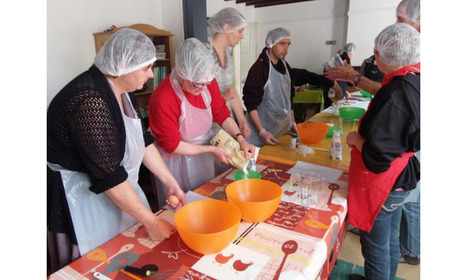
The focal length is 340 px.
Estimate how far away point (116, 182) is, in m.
1.262
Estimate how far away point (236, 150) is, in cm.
184.4
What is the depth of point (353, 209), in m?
1.601
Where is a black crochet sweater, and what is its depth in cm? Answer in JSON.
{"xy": [85, 139], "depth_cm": 120.5}
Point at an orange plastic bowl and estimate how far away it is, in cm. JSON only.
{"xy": [208, 225], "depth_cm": 137.4}
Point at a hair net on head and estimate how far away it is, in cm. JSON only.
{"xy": [125, 53], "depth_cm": 132.8}
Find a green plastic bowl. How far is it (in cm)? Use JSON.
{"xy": [351, 113], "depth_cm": 297.8}
